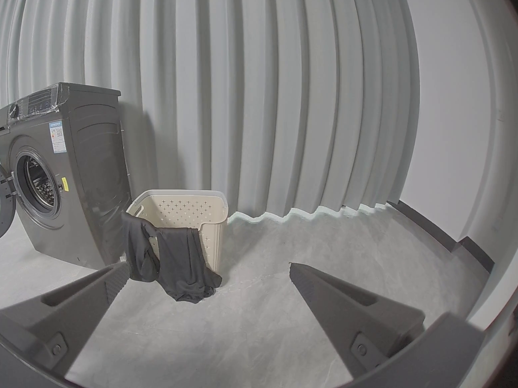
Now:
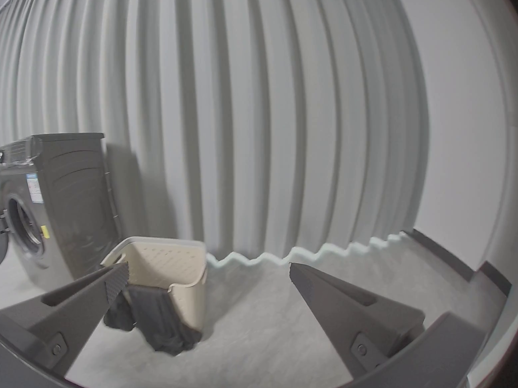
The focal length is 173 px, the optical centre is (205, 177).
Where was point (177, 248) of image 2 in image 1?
[195, 199]
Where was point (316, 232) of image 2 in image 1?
[312, 195]
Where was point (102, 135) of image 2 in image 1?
[119, 93]
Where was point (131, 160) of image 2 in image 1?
[143, 119]
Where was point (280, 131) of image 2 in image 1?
[286, 99]
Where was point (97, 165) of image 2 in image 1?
[114, 121]
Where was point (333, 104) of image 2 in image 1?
[334, 79]
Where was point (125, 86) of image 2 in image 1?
[139, 48]
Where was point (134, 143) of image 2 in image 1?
[147, 102]
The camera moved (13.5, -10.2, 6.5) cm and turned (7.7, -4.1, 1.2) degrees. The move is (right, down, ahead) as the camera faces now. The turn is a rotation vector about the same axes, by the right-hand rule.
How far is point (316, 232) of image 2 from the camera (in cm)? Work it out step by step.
In image 1: (312, 195)
Lens distortion: too large to triangulate
Depth ~ 94.6 cm
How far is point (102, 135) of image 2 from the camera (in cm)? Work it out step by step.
In image 1: (119, 93)
Lens distortion: too large to triangulate
Depth ~ 80.5 cm
